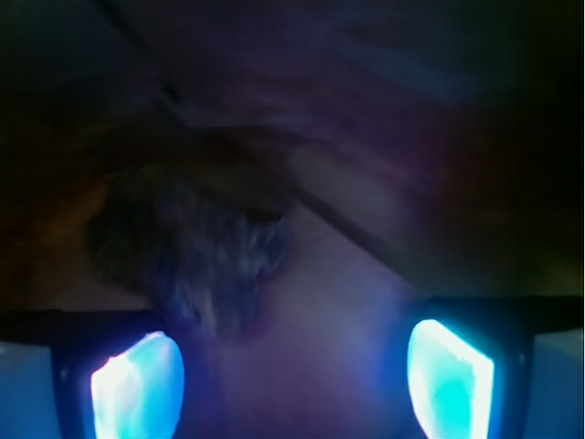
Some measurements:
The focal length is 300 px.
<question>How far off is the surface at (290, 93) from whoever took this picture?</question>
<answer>9.8 cm</answer>
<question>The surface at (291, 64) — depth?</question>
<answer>9.8 cm</answer>
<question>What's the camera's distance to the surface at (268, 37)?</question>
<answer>9.7 cm</answer>
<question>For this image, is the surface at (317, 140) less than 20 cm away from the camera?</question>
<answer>yep</answer>
